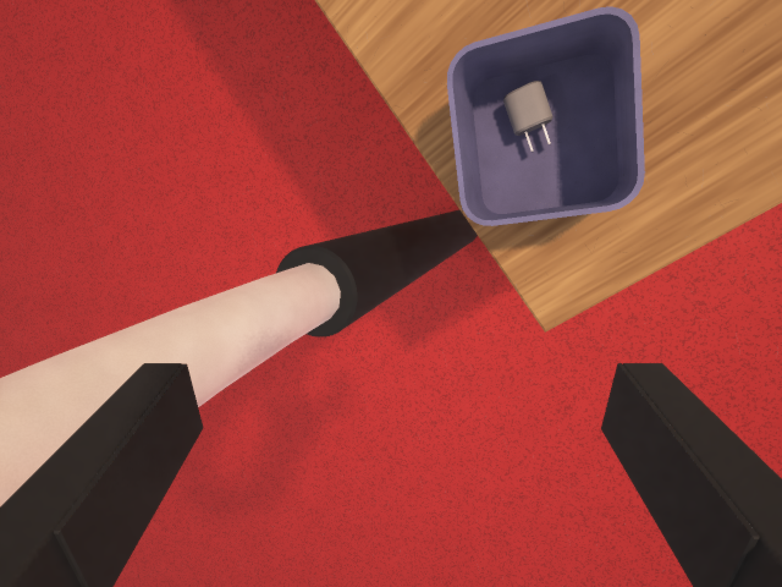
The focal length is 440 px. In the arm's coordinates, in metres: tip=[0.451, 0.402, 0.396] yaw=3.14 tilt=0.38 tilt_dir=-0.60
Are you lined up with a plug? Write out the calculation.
Plug: pixel (528, 109)
Where the gripper would land: (512, 240)
Error right in the image ≈ 0.008 m
Error up in the image ≈ 0.097 m
Image right, in the arm's axes = (cos(yaw), sin(yaw)) = (cos(3.14), sin(3.14)) = (-1.000, 0.002)
Image up, in the arm's axes = (-sin(yaw), cos(yaw)) = (-0.002, -1.000)
Move = error right × image right + error up × image up = 0.008 × (-1.000, 0.002) + 0.097 × (-0.002, -1.000) = (-0.008, -0.097) m
Target = tip + move = (0.451, 0.402) + (-0.008, -0.097) = (0.443, 0.305) m
Length of the move = √((-0.008)² + (-0.097)²) = 0.097 m
Lined up (within 0.02 m)? 0.097 ≥ 0.02, so no
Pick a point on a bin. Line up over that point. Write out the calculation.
Bin: pixel (578, 131)
Where the gripper would land: (512, 240)
Error right in the image ≈ 0.043 m
Error up in the image ≈ 0.083 m
Image right, in the arm's axes = (cos(yaw), sin(yaw)) = (cos(3.14), sin(3.14)) = (-1.000, 0.002)
Image up, in the arm's axes = (-sin(yaw), cos(yaw)) = (-0.002, -1.000)
Move = error right × image right + error up × image up = 0.043 × (-1.000, 0.002) + 0.083 × (-0.002, -1.000) = (-0.043, -0.083) m
Target = tip + move = (0.451, 0.402) + (-0.043, -0.083) = (0.408, 0.319) m
Length of the move = √((-0.043)² + (-0.083)²) = 0.093 m
Lined up to begin with (within 0.02 m)? 0.093 ≥ 0.02, so no
